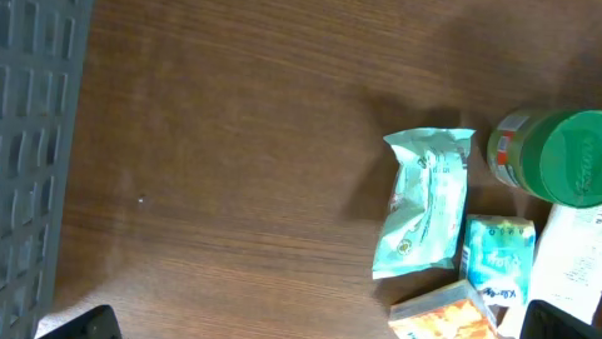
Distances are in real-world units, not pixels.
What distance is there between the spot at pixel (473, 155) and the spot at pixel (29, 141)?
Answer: About 0.333 metres.
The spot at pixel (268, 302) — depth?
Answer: About 0.362 metres.
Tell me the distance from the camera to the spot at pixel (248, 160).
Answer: About 0.344 metres.
